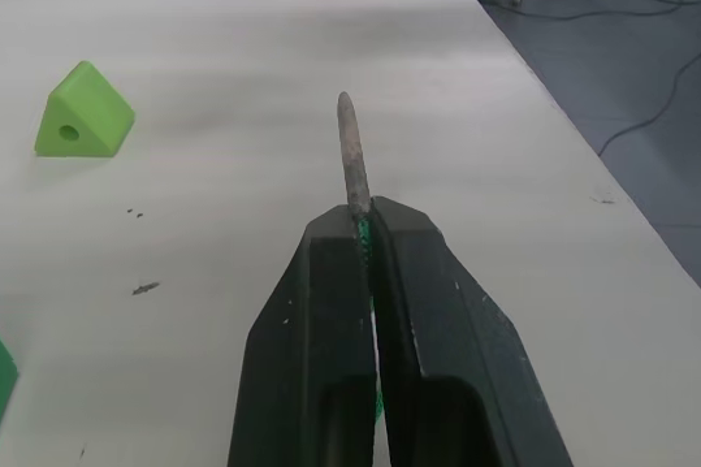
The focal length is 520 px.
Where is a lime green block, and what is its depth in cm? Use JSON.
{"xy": [89, 120], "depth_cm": 19.7}
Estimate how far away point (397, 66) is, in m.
0.265
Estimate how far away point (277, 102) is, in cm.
23.7
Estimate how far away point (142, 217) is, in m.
0.178
